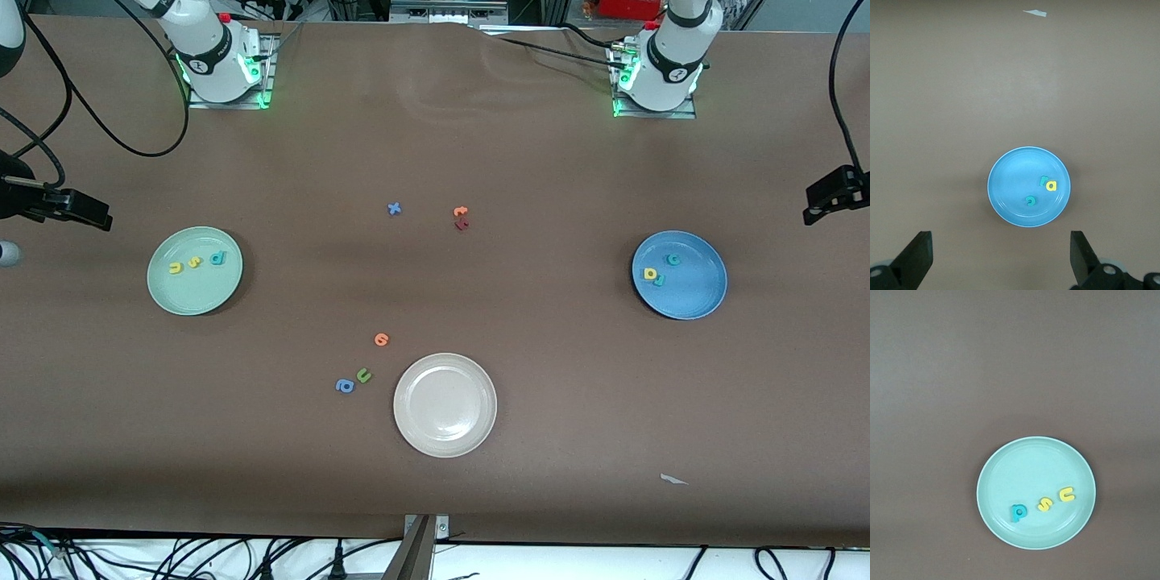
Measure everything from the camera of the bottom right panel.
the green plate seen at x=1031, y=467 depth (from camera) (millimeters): 539
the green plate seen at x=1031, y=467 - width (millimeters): 200
